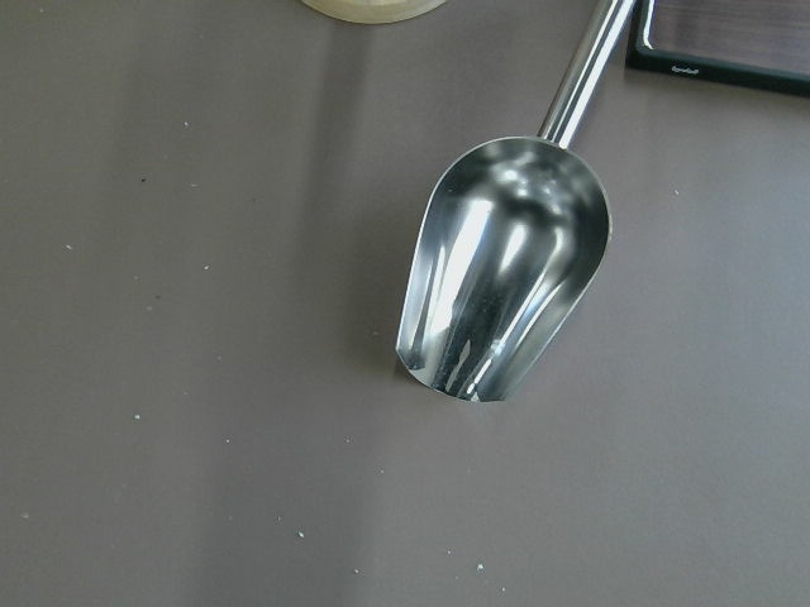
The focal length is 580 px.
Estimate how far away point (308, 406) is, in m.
0.34
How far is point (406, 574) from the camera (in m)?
0.33
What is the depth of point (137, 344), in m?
0.35
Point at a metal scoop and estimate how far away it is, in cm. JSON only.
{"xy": [515, 224], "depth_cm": 33.1}
